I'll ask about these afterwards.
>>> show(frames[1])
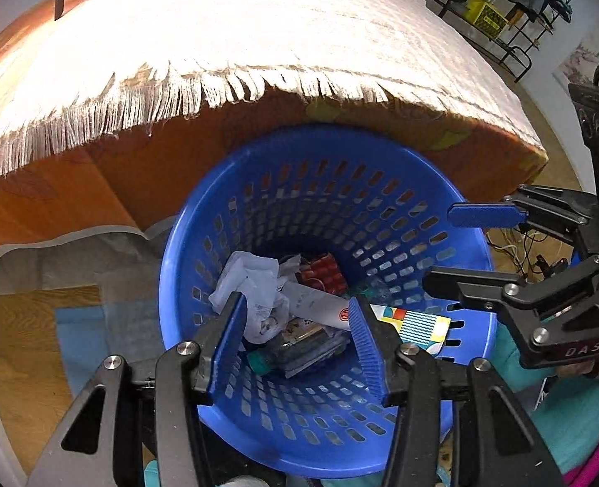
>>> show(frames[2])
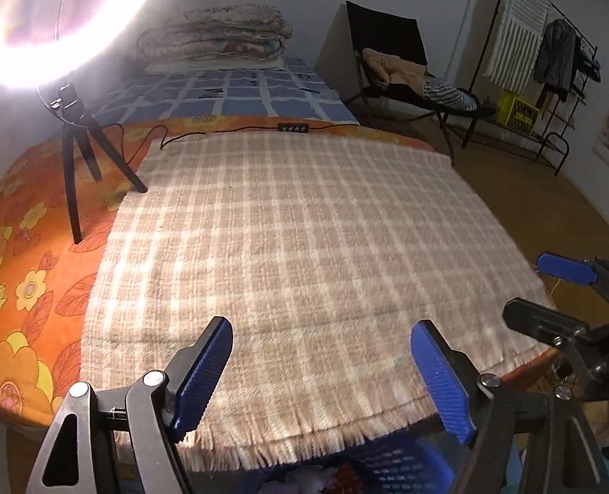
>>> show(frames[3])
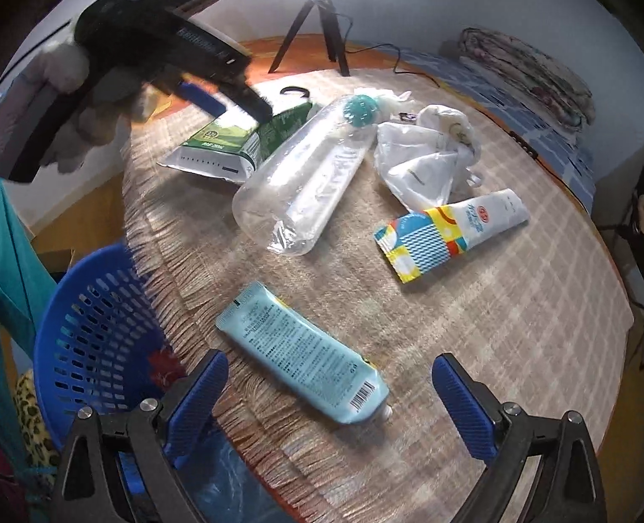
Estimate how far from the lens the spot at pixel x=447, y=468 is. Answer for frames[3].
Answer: 10.7 centimeters
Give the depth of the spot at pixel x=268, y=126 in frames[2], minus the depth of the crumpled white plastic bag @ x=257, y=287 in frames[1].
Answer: 32.3 centimeters
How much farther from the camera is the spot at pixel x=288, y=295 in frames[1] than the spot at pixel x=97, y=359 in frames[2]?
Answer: 10.5 centimeters
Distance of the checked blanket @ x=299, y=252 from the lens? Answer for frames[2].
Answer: 33.2 centimeters
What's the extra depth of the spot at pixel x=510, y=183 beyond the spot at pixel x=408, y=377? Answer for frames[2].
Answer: 120.5 centimeters
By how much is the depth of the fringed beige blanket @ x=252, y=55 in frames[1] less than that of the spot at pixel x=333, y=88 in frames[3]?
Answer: 20.0 centimeters
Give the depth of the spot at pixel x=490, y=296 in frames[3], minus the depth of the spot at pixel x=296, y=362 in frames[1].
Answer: -15.1 centimeters
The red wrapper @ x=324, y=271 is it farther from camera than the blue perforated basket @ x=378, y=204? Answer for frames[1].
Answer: yep
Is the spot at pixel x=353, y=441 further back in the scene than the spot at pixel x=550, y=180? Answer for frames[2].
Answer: nope
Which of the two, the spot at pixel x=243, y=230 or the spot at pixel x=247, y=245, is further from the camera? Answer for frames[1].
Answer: the spot at pixel x=247, y=245
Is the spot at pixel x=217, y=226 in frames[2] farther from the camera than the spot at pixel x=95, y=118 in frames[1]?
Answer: yep
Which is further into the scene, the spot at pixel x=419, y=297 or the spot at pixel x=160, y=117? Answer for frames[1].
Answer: the spot at pixel x=419, y=297
